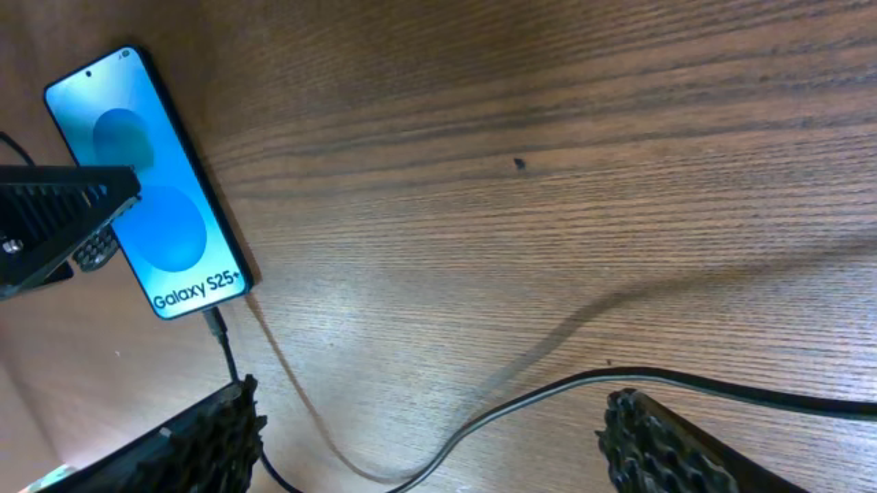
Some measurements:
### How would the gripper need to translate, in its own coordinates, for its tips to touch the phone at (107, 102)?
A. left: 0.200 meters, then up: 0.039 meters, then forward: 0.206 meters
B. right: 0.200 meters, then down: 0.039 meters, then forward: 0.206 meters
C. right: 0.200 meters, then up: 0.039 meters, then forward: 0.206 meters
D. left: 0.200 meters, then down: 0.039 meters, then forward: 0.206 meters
A

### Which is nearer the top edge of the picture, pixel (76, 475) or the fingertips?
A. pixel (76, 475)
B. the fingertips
B

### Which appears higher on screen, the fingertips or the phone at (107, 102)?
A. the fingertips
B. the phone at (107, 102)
B

